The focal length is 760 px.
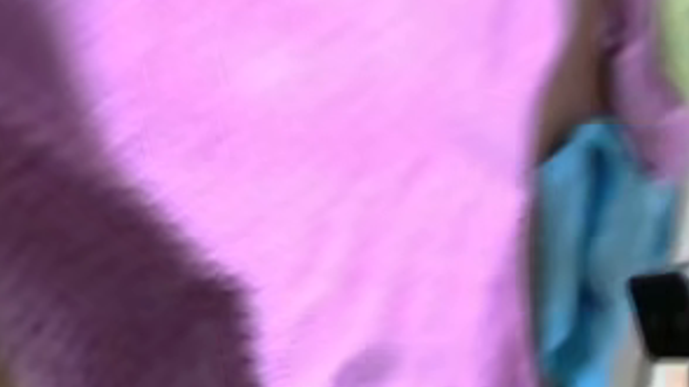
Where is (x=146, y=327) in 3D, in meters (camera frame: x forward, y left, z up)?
(0.095, 0.026, -0.017)

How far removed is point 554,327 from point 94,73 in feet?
1.21

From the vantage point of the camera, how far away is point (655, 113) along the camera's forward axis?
0.49m

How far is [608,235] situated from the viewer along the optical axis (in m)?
0.48

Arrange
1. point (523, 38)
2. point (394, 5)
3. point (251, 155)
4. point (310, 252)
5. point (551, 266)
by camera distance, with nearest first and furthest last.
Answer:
point (251, 155) < point (310, 252) < point (394, 5) < point (523, 38) < point (551, 266)

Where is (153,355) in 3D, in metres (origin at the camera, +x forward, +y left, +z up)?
(0.094, 0.024, -0.021)

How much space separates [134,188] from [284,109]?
52 millimetres

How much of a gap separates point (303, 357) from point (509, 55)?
0.509 feet

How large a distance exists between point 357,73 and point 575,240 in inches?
11.19

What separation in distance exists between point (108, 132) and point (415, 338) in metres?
0.16

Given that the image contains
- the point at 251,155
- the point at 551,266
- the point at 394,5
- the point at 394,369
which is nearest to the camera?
the point at 251,155

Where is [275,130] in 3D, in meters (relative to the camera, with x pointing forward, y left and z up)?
(0.170, 0.015, 0.014)

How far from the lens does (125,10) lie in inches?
4.94

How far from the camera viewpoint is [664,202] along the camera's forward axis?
1.924 ft

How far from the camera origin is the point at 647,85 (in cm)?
46.7

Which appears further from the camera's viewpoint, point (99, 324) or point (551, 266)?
point (551, 266)

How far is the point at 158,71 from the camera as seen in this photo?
0.13m

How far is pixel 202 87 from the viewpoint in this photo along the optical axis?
0.481 ft

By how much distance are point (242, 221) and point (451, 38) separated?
0.12 meters

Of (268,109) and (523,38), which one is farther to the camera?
(523,38)

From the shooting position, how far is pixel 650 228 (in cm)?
56.3

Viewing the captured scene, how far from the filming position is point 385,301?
23.4 cm

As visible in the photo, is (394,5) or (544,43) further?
(544,43)
